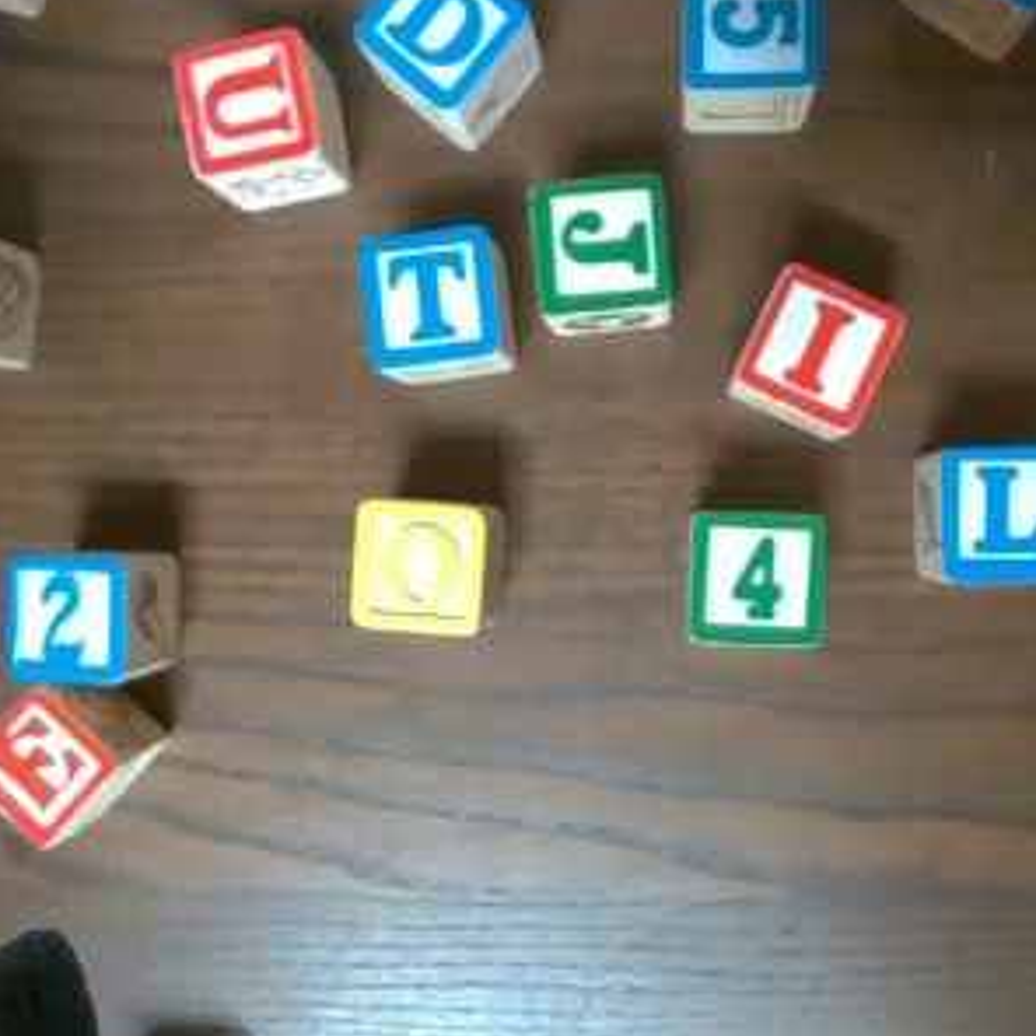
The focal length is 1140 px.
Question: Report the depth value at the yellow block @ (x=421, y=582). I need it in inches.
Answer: I'd say 10.4 in.

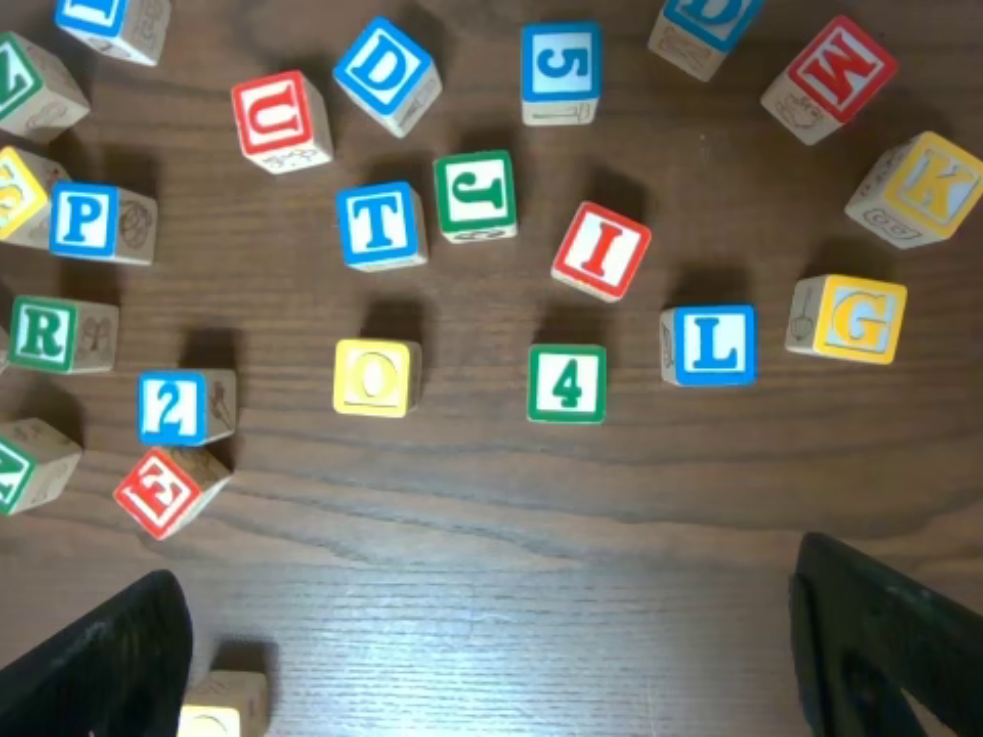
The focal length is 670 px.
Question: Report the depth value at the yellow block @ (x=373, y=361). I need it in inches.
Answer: I'd say 10.6 in.

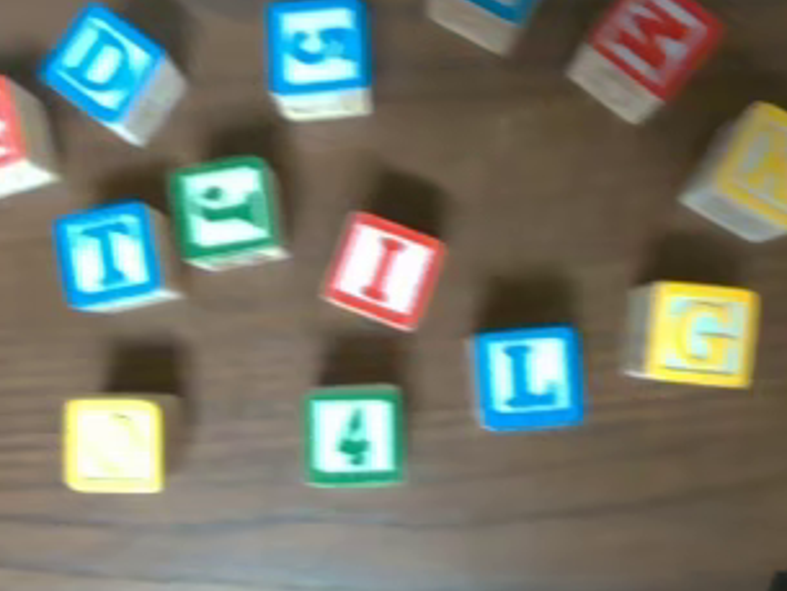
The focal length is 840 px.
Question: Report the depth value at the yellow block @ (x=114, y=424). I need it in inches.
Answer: I'd say 10.8 in.

